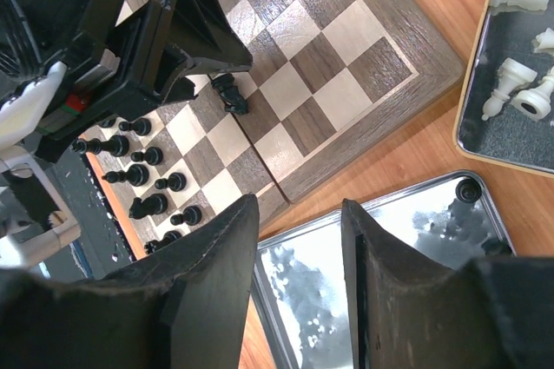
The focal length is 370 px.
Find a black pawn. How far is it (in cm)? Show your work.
Location: (174, 183)
Endpoints: (154, 182), (186, 182)
Size in pixels = 186 − 154 = 32 px
Real size ≈ 2.4 cm
Depth = focal length × real size / size in pixels = 370 × 2.4 / 32 = 27.8 cm
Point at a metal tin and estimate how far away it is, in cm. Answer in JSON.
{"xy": [445, 227], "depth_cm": 24.7}
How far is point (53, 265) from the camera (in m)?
0.402
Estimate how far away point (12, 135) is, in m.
0.125
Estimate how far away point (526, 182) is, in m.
0.229
